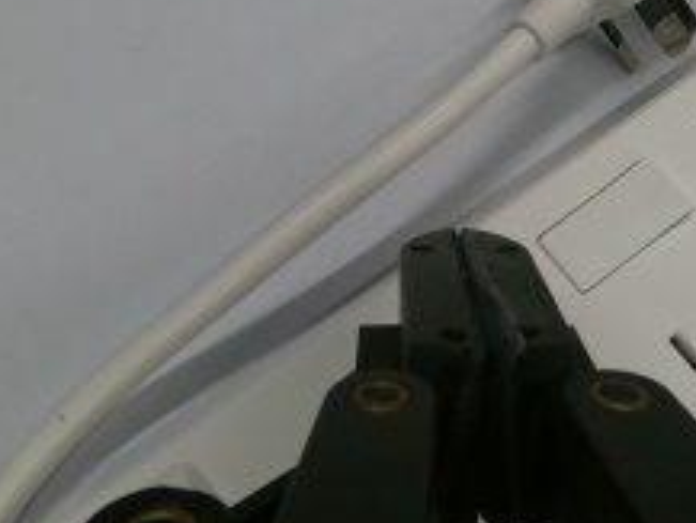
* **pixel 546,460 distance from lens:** 3.0 inches
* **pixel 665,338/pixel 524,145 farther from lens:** pixel 524,145
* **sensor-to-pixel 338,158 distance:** 6.5 inches
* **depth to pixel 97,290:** 6.2 inches
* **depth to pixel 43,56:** 7.0 inches
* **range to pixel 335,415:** 2.7 inches
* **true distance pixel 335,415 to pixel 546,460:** 1.0 inches
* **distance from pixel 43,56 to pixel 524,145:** 4.7 inches
